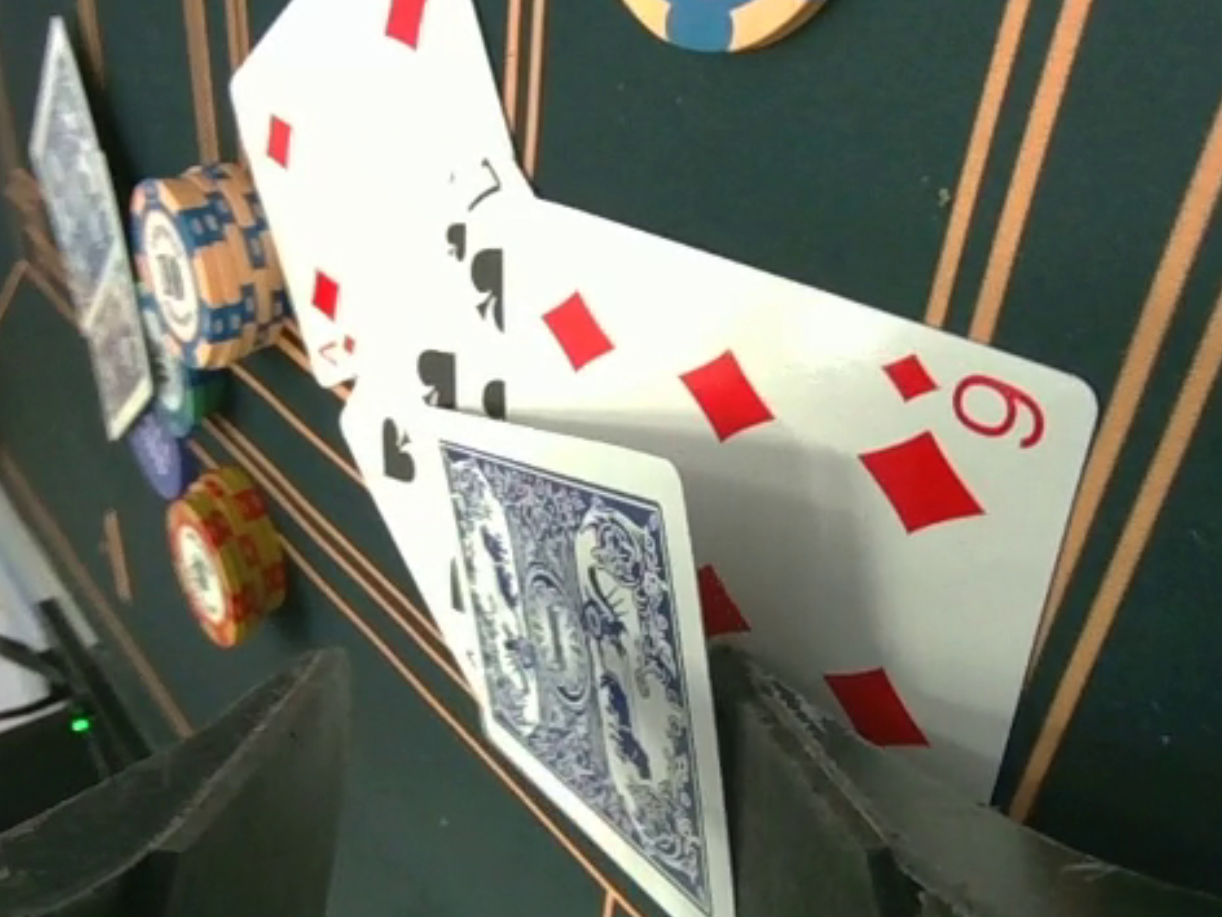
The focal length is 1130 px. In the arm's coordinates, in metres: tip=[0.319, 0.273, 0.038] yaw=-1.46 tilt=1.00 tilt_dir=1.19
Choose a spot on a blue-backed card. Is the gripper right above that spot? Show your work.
Blue-backed card: pixel (570, 509)
Spot straight below the gripper: (612, 697)
Gap right in the picture: about -0.007 m
Gap up in the picture: about 0.026 m
Picture right, in the arm's axes = (cos(yaw), sin(yaw)) = (cos(-1.46), sin(-1.46)) = (0.111, -0.994)
Picture up, in the arm's axes = (-sin(yaw), cos(yaw)) = (0.994, 0.111)
Move = gap right * picture right + gap up * picture up = -0.007 * (0.111, -0.994) + 0.026 * (0.994, 0.111) = (0.025, 0.010) m
Goal = tip + move = (0.319, 0.273) + (0.025, 0.010) = (0.344, 0.283) m
Distance to move = sqrt(0.025^2 + 0.010^2) = 0.027 m
Lined up (within 0.02 m)? 0.027 >= 0.02, so no
